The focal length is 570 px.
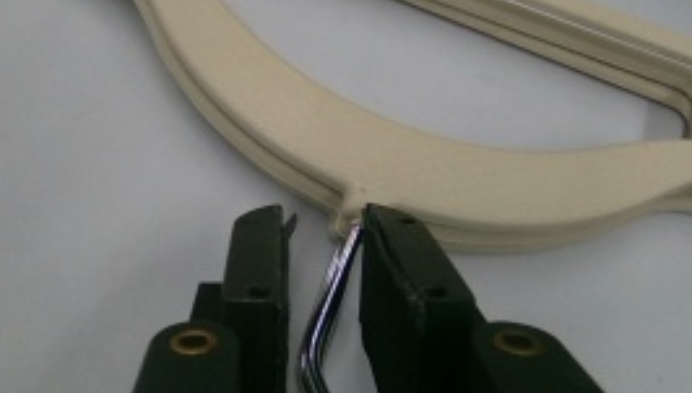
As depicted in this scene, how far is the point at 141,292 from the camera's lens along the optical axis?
0.106 meters

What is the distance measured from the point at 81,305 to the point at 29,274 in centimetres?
1.2

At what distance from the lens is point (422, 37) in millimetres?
149

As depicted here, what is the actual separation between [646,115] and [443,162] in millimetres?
66

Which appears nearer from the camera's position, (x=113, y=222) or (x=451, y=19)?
(x=113, y=222)

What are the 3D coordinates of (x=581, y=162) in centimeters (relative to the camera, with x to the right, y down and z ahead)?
(5.0, -0.7, 13.1)

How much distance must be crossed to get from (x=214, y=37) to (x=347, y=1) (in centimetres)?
4.1

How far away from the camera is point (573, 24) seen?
6.02 inches

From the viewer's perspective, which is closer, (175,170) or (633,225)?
(175,170)

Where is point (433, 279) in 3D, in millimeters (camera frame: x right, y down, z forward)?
(11, 11, 77)

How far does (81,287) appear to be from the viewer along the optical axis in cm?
10.3

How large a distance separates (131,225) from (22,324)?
0.092 feet

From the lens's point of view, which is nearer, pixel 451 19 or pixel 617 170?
pixel 617 170

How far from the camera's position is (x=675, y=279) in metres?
0.137

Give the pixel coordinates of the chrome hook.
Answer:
(321, 339)

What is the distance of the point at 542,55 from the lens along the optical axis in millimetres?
155

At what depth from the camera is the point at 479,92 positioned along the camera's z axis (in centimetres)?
14.6

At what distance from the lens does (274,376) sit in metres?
0.073
